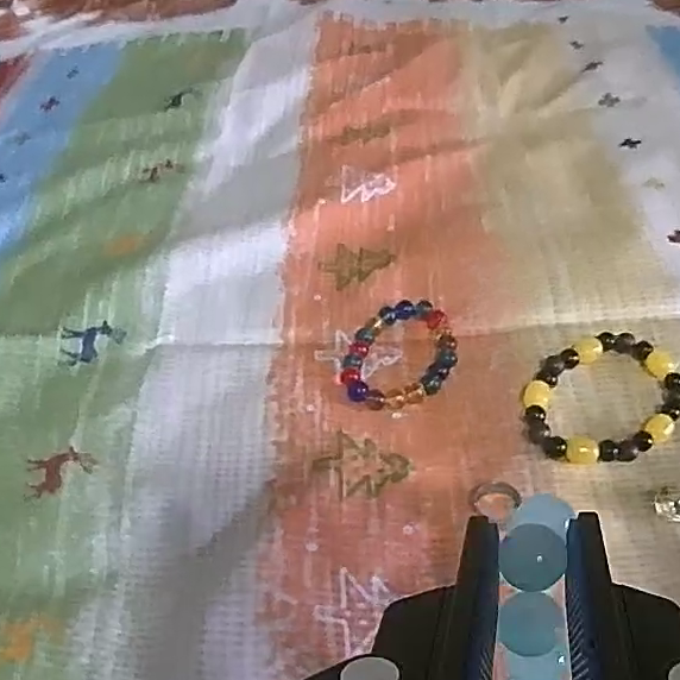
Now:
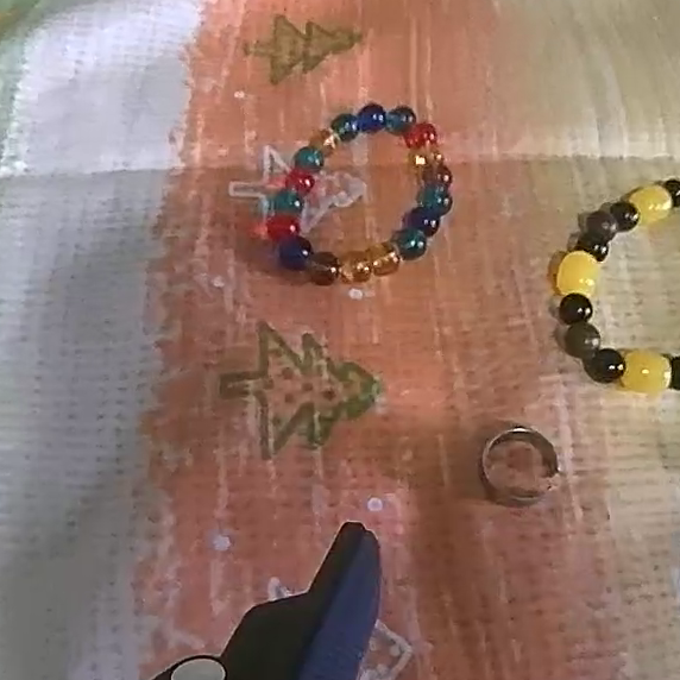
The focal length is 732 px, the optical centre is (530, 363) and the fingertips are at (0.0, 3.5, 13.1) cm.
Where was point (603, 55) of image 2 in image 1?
[559, 256]
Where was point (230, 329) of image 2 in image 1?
[318, 434]
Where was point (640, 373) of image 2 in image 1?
[578, 451]
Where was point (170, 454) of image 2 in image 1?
[282, 500]
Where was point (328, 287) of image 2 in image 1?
[380, 411]
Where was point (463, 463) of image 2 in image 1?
[464, 507]
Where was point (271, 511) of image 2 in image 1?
[343, 530]
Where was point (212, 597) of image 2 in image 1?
[305, 577]
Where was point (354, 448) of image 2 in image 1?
[396, 499]
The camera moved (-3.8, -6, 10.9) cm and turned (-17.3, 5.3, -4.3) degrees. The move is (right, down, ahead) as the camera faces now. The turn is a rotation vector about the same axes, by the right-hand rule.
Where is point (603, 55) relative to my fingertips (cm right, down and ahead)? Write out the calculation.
Same point in image 1: (559, 256)
Lens distortion: large, but it mostly cancels out here
Corrected for the turn = (559, 256) rotated by (17.3, -5.3, 4.3) degrees = (508, 12)
Parallax in x = 508 - 603 = -95 px
Pixels from centre = 508 - 530 = -22 px
Depth = (focal length * move right - pixels from centre * move ahead) / parallax = (732 * (-3.8) - (-22) * 10.9) / (-95) = (-2781.6 - (-239.8)) / (-95) = -2541.8 / (-95) = 26.8 cm
Right of the camera ≈ 2.8 cm
Down from the camera ≈ -12.0 cm
From the fingertips = (right, down, depth) - fingertips = (2.8, -12.0, 26.8) - (0.0, 3.5, 13.1) = (2.8, -15.5, 13.7) cm
Would the fingertips close on that exact spot? no
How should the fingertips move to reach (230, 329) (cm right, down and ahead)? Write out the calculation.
Same point in image 1: (318, 434)
Lens distortion: large, but it mostly cancels out here
Corrected for the turn = (318, 434) rotated by (17.3, -5.3, 4.3) degrees = (240, 189)
Parallax in y = 189 - 329 = -140 px
Pixels from centre = 189 - 363 = -174 px
Depth = (focal length * move down - pixels from centre * move ahead) / parallax = (732 * (-6) - (-174) * 10.9) / (-140) = (-4392 - (-1896.6)) / (-140) = -2495.4 / (-140) = 17.8 cm
Right of the camera ≈ -7.8 cm
Down from the camera ≈ -0.9 cm
From the fingertips = (right, down, depth) - fingertips = (-7.8, -0.9, 17.8) - (0.0, 3.5, 13.1) = (-7.8, -4.4, 4.7) cm
Would the fingertips close on that exact spot? no
